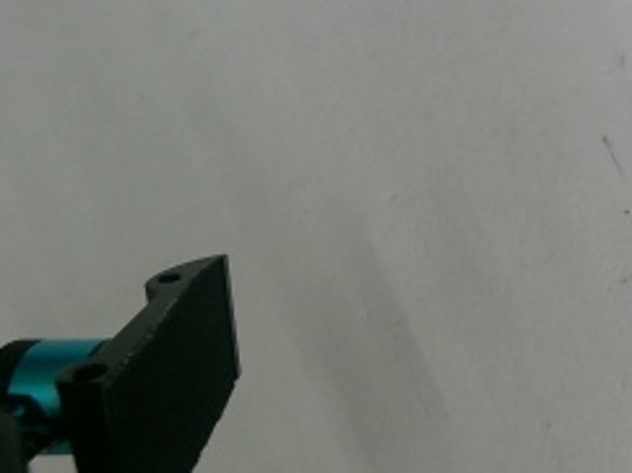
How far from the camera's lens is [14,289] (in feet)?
0.613

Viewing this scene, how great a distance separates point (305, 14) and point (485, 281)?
103mm

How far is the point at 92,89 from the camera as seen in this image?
0.188m

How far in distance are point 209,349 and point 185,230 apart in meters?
0.096

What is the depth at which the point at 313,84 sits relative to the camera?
0.182m

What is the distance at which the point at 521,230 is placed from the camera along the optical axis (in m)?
0.174

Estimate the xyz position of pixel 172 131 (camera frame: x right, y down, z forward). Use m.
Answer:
(-0.044, -0.033, 0.185)

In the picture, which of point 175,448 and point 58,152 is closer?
point 175,448

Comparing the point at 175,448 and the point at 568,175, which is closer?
the point at 175,448

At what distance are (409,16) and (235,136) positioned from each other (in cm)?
6.7

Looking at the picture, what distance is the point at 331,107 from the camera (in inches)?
7.13

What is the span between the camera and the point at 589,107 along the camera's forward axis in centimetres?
17.4

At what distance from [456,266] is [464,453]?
6.0 cm

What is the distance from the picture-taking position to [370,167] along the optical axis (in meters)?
0.179

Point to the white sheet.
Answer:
(435, 94)

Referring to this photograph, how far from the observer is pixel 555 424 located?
171 millimetres

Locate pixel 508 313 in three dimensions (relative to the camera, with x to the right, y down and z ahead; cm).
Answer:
(6.2, 2.5, 17.4)

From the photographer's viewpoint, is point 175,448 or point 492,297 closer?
point 175,448
